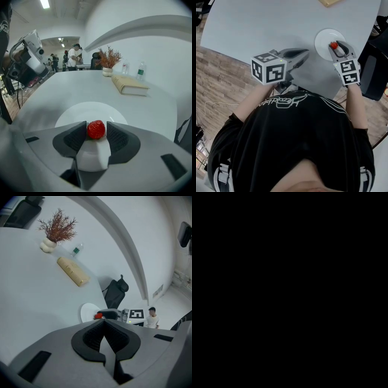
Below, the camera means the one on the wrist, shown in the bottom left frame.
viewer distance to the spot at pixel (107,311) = 0.26 metres
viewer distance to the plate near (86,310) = 0.23 metres
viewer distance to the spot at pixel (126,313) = 0.20 metres
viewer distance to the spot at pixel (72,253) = 0.62 metres
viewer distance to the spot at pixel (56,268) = 0.27 metres
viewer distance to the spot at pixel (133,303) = 1.61 metres
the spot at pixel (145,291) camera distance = 1.31 metres
